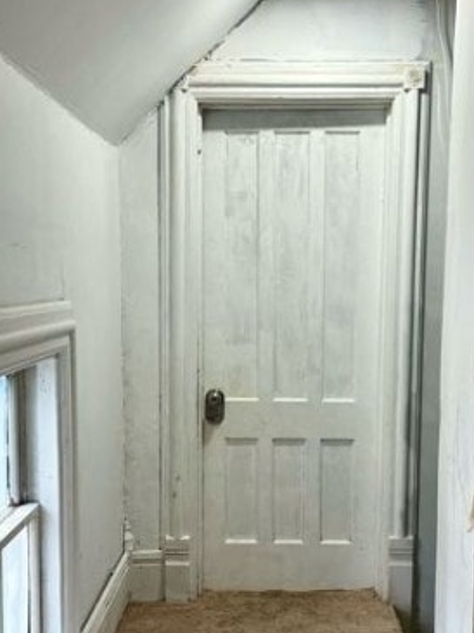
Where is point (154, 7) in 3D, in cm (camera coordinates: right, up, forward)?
(-22, 84, 234)

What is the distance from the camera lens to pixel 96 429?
9.09ft

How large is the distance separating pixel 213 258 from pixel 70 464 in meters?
1.25

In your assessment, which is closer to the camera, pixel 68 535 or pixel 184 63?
pixel 68 535

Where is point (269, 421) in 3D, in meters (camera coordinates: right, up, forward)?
(0.13, -0.44, 3.32)

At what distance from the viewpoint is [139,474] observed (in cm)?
325

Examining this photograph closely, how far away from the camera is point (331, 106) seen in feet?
10.7

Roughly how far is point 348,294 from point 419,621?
137 cm

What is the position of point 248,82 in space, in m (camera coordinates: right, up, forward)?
(0.05, 0.89, 3.21)

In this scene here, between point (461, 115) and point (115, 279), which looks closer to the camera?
point (461, 115)

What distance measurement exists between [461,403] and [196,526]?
1518 millimetres

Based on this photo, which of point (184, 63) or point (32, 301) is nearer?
point (32, 301)

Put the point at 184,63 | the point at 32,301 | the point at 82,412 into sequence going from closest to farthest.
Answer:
1. the point at 32,301
2. the point at 82,412
3. the point at 184,63

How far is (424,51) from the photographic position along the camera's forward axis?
3186 mm

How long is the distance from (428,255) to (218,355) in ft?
3.04

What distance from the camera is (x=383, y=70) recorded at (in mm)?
3169

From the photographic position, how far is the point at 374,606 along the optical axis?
3.14m

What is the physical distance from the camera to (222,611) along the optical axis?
3.13 meters

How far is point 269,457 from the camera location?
3.33 m

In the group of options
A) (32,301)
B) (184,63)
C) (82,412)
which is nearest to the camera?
(32,301)

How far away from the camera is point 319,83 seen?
3.19m

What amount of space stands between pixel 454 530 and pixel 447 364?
48cm

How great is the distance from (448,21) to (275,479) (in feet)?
6.29
